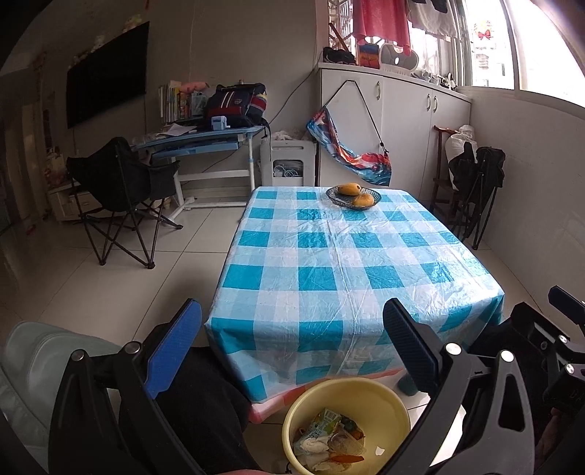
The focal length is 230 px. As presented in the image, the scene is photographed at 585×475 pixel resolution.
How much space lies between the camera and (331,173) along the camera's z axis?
1.430m

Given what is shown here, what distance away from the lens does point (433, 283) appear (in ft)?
1.010

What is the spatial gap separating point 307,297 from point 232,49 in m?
1.733

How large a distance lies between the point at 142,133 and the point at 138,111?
0.208m

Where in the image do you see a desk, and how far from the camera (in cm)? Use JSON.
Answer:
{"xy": [205, 142], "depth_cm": 115.4}

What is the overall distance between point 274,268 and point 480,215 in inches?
53.84

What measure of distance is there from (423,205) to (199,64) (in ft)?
6.651

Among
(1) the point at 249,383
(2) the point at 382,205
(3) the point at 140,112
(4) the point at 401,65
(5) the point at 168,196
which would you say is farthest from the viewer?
(3) the point at 140,112

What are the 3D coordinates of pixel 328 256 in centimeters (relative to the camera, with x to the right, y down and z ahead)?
(6.4, 3.2, 38.1)

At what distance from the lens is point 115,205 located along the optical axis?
2.764 feet

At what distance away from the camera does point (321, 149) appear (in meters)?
1.362

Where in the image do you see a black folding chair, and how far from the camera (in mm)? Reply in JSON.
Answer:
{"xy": [117, 190], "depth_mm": 785}

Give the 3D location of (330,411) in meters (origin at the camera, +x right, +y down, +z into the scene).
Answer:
(0.089, 0.389, 0.385)

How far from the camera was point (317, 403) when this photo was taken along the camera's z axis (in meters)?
0.360

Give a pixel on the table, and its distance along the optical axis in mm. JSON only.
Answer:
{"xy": [329, 255], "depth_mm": 383}

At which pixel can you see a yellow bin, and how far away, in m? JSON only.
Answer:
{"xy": [384, 406], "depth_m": 0.317}

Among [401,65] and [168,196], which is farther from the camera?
[401,65]

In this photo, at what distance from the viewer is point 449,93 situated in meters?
1.054

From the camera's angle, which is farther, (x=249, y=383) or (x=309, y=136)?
(x=309, y=136)

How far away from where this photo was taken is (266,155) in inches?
53.51

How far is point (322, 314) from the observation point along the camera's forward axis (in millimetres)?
271
